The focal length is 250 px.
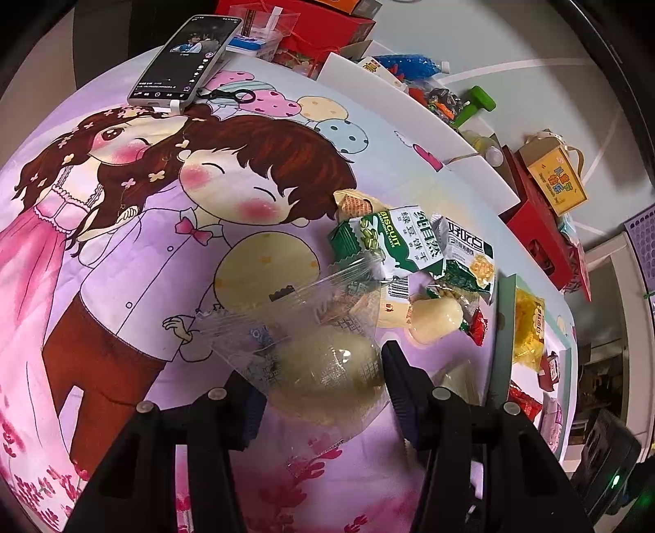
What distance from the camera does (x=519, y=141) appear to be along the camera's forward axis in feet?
1.491

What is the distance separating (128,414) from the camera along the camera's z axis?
0.094m

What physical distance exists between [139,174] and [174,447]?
173 mm

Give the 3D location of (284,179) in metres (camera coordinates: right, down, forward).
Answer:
(-0.032, -0.079, 0.181)

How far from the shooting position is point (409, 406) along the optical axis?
76mm

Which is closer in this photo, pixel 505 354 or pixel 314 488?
pixel 314 488

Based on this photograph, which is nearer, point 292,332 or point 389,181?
point 292,332

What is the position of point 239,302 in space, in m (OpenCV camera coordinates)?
(-0.051, 0.012, 0.141)

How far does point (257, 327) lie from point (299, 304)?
0.063 ft

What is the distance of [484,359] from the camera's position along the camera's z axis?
0.218 metres

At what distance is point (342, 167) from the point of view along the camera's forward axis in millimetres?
214

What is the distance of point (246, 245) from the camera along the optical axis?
15.2 cm

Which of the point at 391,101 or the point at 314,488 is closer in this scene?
the point at 314,488

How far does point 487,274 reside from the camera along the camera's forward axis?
0.613 ft

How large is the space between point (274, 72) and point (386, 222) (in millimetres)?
276

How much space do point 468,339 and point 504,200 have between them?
0.304 m

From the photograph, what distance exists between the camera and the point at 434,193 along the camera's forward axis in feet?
0.870

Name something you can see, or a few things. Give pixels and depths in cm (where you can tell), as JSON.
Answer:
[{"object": "cartoon-print cloth", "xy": [123, 254], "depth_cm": 11.9}, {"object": "clear-wrapped round pastry", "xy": [332, 369]}, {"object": "green biscuit pack", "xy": [385, 242], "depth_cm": 13.5}]
